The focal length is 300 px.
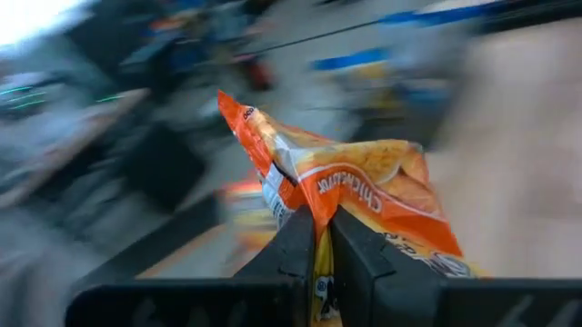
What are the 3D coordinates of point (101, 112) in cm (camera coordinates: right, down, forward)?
(-149.2, -42.0, 226.8)

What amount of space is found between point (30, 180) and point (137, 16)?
69.18 inches

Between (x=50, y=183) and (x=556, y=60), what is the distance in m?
2.693

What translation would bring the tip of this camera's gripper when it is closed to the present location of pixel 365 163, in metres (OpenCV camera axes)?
(0.017, -0.020, 0.002)

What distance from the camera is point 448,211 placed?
1.011 feet

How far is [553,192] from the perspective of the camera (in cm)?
26.9

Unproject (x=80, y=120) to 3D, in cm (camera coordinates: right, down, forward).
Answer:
(-166.8, -36.0, 228.2)

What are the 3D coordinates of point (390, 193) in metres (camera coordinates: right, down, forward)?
(0.037, 0.010, 0.112)

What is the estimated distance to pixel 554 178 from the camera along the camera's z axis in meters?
0.277

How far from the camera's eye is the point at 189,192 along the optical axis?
2.480 metres

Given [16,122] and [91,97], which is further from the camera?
[91,97]

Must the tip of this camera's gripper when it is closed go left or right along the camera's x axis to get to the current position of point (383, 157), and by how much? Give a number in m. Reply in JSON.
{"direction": "right", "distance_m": 0.025}

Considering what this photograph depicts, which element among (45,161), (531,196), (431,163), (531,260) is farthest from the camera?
(45,161)

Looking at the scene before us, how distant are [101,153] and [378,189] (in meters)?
2.615

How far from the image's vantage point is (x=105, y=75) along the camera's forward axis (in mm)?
2685

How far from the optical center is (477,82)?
16.55 inches

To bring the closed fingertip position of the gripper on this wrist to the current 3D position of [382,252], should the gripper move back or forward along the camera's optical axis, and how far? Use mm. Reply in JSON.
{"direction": "back", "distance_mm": 40}

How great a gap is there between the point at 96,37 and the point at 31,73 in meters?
0.592

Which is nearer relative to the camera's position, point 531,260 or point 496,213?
point 531,260

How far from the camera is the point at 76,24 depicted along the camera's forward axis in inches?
99.21

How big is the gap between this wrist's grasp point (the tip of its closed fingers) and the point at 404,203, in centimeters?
3.3

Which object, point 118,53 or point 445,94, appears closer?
point 445,94

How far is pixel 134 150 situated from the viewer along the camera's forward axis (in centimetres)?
216.8

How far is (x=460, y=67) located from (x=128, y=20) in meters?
3.198

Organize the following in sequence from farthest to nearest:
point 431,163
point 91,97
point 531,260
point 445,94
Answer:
point 91,97 > point 445,94 > point 431,163 > point 531,260

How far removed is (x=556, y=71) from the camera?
36.3 cm
